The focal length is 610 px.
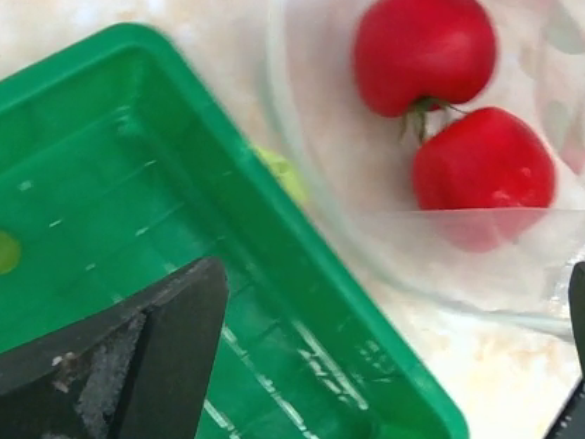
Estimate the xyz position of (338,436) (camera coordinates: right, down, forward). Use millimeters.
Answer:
(25, 112, 318)

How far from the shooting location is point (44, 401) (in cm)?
8.1

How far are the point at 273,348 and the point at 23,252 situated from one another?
0.123 m

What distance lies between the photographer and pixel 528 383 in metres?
0.362

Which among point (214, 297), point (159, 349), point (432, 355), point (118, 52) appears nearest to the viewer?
point (159, 349)

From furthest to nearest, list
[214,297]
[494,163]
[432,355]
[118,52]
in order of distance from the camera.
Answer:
[432,355]
[494,163]
[118,52]
[214,297]

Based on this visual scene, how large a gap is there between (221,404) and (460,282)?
15.5 cm

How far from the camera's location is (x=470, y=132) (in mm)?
304

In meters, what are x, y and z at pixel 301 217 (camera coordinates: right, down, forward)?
(0.005, -0.001, 0.273)

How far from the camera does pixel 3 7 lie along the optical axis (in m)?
0.315

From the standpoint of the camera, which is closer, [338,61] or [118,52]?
[118,52]

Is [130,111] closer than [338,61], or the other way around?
[130,111]

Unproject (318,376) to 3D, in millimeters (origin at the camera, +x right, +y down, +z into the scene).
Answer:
(15, 82, 321)

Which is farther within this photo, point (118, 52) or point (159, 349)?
point (118, 52)

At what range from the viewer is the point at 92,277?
299mm

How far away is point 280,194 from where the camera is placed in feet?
0.894

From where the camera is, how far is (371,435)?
0.322 metres

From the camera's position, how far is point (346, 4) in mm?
377

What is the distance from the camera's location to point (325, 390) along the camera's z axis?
320mm

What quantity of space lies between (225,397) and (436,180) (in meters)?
0.151

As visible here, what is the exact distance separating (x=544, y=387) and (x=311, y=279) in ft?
0.610

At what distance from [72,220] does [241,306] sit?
0.089 m

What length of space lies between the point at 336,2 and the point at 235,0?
64 millimetres
